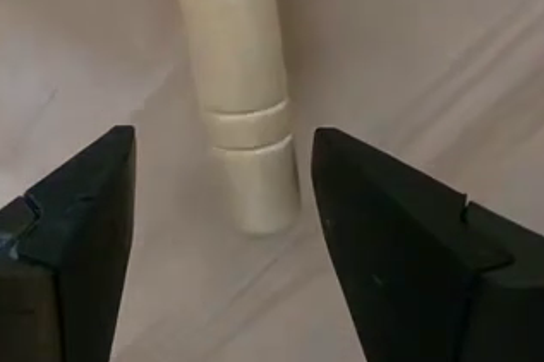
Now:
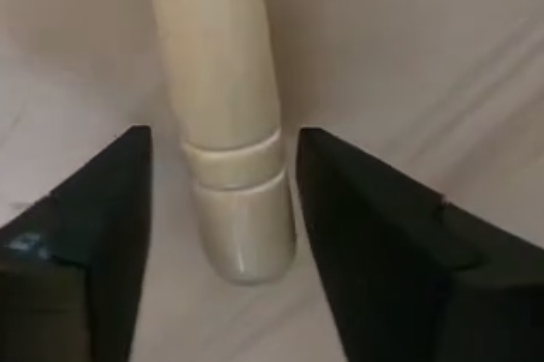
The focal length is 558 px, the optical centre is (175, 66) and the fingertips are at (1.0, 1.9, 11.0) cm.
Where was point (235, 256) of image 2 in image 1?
[247, 210]
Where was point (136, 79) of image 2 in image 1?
[154, 63]
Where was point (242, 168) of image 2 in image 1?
[253, 129]
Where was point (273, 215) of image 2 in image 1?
[281, 174]
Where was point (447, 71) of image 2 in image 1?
[440, 56]
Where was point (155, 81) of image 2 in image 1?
[172, 64]
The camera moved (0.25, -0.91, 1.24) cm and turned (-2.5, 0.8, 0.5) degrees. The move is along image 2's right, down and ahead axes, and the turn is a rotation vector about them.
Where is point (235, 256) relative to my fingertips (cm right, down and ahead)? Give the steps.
Match in image 1: (247, 210)
Lens distortion: small
With the camera's turn undone = (247, 210) rotated by (2.5, -0.8, -0.5) degrees = (240, 183)
Shift in y = 183 - 256 = -73 px
Pixels from centre = 183 - 66 = 117 px
Depth = (focal length * move down - pixels from centre * move ahead) / shift = (558 * (-0.91) - 117 * 1.24) / (-73) = (-507.78 - 145.08) / (-73) = -652.86 / (-73) = 8.9 cm
Right of the camera = (x - centre x) * depth / focal length = (235 - 175) * 8.9 / 558 = 1.0 cm
Down from the camera = (y - centre y) * depth / focal length = (256 - 66) * 8.9 / 558 = 3.0 cm
Offset = (right, down, depth) - fingertips = (1.0, 3.0, 8.9) - (1.0, 1.9, 11.0) = (0.0, 1.1, -2.1) cm
Would closing now pinch that exact spot? yes
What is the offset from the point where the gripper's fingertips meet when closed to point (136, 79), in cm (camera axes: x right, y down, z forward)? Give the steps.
Match in image 1: (154, 63)
Lens distortion: small
With the camera's turn undone = (154, 63) rotated by (2.5, -0.8, -0.5) degrees = (146, 39)
Shift in y = 39 - 79 = -40 px
Pixels from centre = 39 - 66 = -27 px
Depth = (focal length * move down - pixels from centre * move ahead) / shift = (558 * (-0.91) - (-27) * 1.24) / (-40) = (-507.78 - (-33.48)) / (-40) = -474.3 / (-40) = 11.9 cm
Right of the camera = (x - centre x) * depth / focal length = (136 - 175) * 11.9 / 558 = -0.8 cm
Down from the camera = (y - centre y) * depth / focal length = (79 - 66) * 11.9 / 558 = 0.3 cm
Offset = (right, down, depth) - fingertips = (-0.8, 0.3, 11.9) - (1.0, 1.9, 11.0) = (-1.8, -1.6, 0.9) cm
Would closing now pinch that exact spot? maybe
